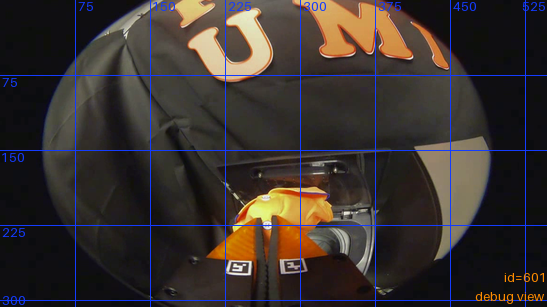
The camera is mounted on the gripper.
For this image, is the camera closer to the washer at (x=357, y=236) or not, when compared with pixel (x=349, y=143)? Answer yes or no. yes
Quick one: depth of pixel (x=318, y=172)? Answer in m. Pixel (x=318, y=172) sits about 0.314 metres away.
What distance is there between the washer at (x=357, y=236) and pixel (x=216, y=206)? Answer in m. That's roughly 0.798 metres.
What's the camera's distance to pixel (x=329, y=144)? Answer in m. Its depth is about 0.628 metres.
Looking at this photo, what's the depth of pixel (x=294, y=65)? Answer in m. Its depth is about 0.421 metres.
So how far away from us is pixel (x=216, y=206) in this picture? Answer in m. Around 0.857 metres.
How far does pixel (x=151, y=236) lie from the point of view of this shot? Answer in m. It's roughly 0.415 metres from the lens.
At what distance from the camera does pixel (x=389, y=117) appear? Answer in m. 0.458 metres.
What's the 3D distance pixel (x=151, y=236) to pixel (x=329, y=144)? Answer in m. I'd say 0.920 metres.
